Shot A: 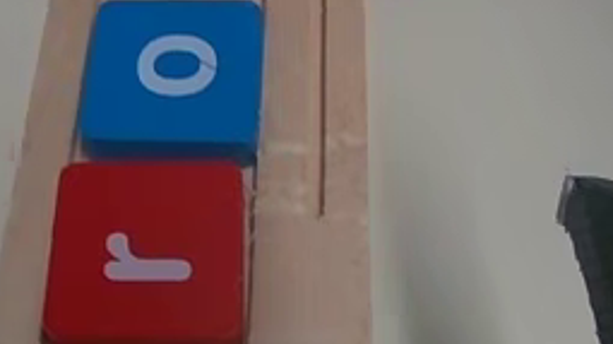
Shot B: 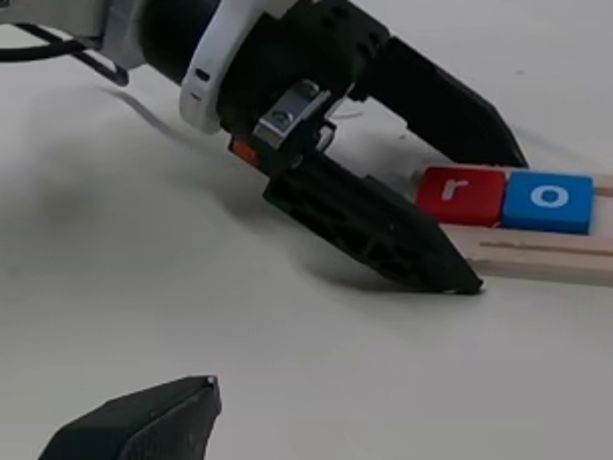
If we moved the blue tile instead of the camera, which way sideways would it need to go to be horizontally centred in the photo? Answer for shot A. Right.
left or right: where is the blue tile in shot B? Right.
